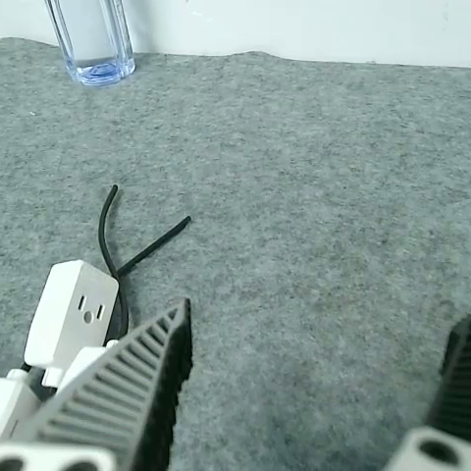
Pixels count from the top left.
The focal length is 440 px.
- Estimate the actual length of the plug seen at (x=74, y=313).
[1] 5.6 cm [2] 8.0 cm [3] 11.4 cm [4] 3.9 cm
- 1
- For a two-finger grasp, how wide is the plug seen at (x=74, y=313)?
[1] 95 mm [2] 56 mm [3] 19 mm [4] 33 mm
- 4
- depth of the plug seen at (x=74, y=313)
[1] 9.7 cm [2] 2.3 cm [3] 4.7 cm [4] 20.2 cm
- 4
